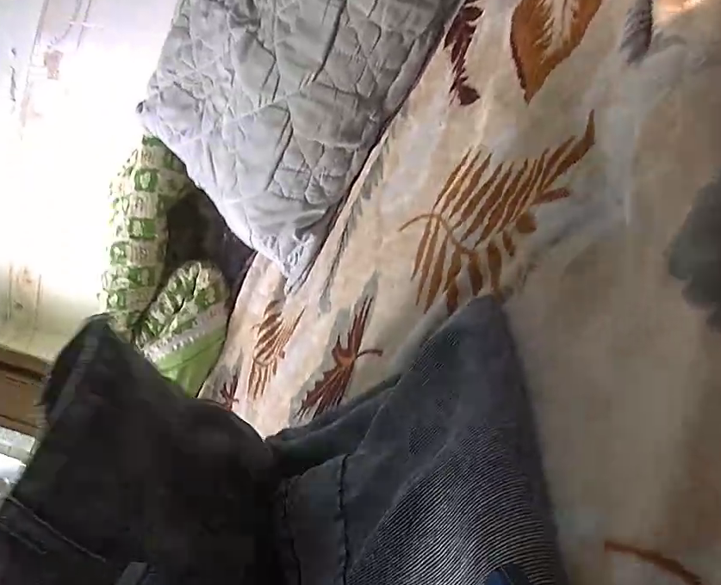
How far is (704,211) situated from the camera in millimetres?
141

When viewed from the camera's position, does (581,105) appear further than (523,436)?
Yes

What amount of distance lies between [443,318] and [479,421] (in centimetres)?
9.2

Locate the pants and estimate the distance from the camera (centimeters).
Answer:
[396, 552], 19.9 centimeters

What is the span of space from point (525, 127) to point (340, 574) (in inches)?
10.37

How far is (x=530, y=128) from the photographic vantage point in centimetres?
28.5

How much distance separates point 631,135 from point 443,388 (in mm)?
133

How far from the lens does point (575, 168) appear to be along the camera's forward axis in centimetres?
22.6

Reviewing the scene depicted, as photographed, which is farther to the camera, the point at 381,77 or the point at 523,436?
the point at 381,77

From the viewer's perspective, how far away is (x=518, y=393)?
0.644ft

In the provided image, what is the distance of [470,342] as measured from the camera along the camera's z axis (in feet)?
0.736

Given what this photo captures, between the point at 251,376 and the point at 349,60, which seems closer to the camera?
the point at 349,60

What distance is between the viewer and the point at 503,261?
249mm

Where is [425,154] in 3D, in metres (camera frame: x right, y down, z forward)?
(0.051, -0.112, 0.412)

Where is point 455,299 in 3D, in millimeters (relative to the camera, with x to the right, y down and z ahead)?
(50, 3, 277)

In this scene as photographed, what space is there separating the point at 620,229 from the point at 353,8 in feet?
1.135

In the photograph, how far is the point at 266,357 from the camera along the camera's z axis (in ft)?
1.970

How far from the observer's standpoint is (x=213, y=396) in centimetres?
74.6
